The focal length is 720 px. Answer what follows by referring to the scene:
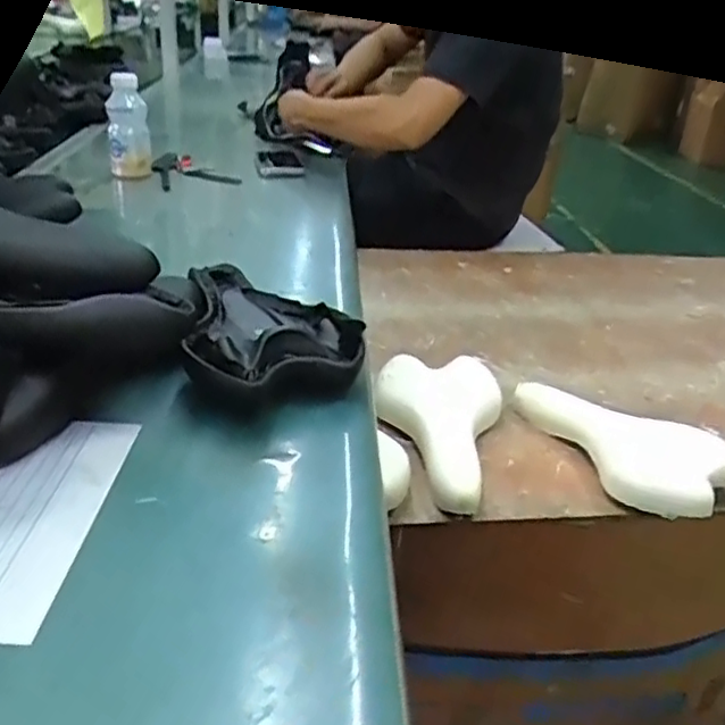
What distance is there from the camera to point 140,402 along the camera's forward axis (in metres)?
0.586

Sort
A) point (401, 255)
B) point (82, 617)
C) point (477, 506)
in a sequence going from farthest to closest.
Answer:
point (401, 255) > point (477, 506) > point (82, 617)

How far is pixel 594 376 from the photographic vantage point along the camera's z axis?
103.4 centimetres

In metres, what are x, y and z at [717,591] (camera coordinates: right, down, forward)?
(0.452, 0.291, 0.916)

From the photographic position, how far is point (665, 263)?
1542 millimetres

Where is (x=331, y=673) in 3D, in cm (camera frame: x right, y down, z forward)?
(-1.9, 18.4, 42.7)

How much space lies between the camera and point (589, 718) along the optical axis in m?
1.089

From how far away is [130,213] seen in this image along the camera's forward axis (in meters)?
1.254

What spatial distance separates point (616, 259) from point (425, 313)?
0.560 meters

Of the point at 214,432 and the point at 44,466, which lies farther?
the point at 214,432

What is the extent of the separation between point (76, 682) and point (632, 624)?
76.3 cm

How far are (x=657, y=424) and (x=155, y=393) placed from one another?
570 millimetres

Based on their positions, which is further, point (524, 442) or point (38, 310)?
point (524, 442)

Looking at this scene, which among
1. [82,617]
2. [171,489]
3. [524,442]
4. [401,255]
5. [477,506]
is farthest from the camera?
[401,255]

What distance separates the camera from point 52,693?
0.362 meters

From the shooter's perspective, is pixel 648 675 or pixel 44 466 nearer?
pixel 44 466

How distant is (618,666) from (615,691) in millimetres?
75

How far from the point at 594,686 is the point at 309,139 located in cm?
112.3

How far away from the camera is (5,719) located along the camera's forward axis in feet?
1.122

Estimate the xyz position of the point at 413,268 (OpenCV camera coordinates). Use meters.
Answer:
(0.103, -0.191, 1.468)

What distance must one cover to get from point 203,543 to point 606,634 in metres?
0.665

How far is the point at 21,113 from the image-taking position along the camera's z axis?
1429 millimetres

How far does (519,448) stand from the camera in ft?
2.824
